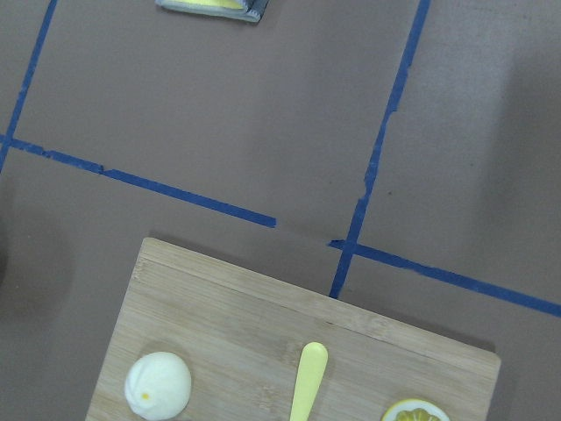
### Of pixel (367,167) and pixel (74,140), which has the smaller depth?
pixel (367,167)

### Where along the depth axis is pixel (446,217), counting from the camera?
13.9 inches

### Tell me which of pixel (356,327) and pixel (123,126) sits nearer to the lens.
pixel (356,327)

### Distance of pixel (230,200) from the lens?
15.5 inches

